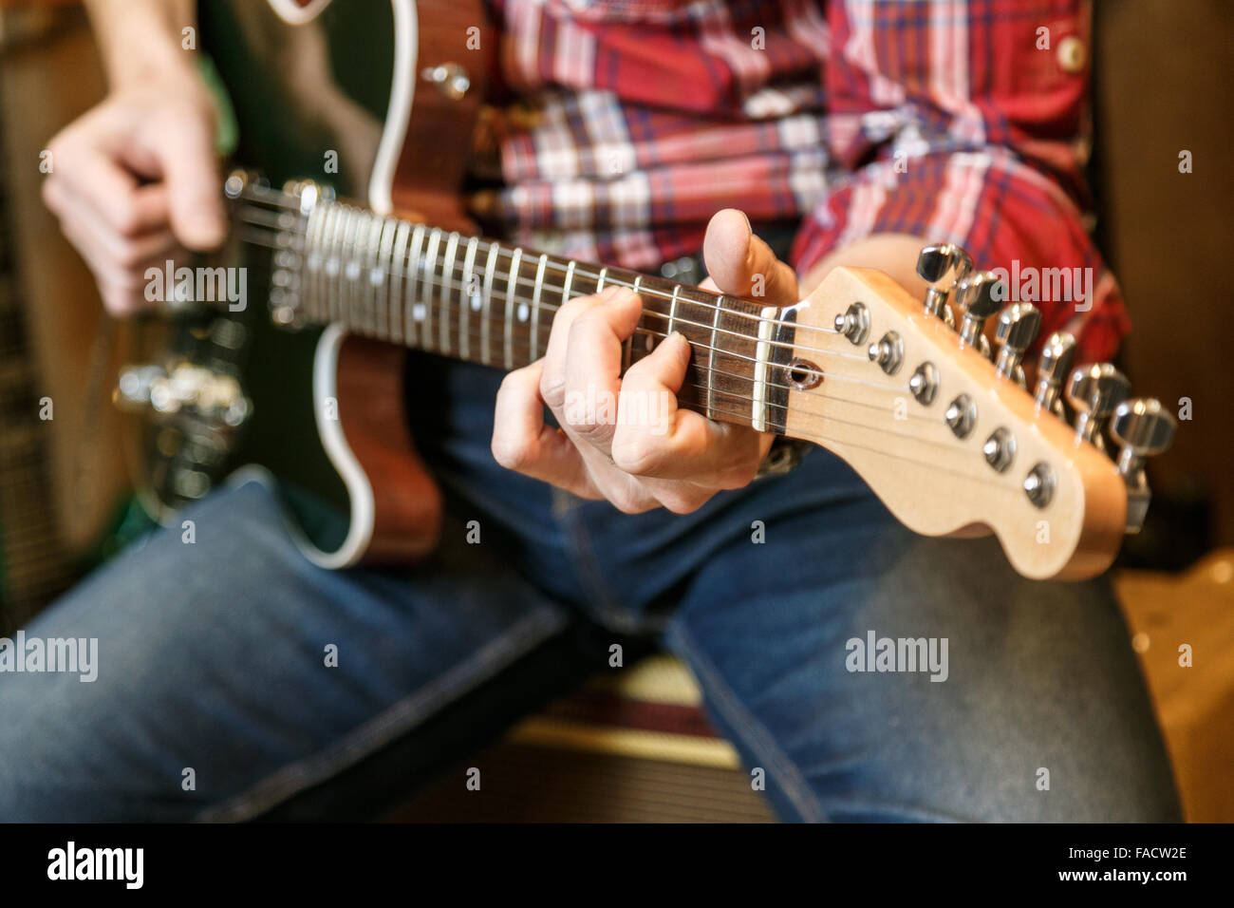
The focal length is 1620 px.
the headstock distance to camera:
51.7 centimetres
larger camera distance the surface at x=316, y=423 or the guitar neck:
the surface at x=316, y=423
deeper object, the tuning peg near x=1136, y=446 vs the fret wire near x=712, y=353:
the fret wire
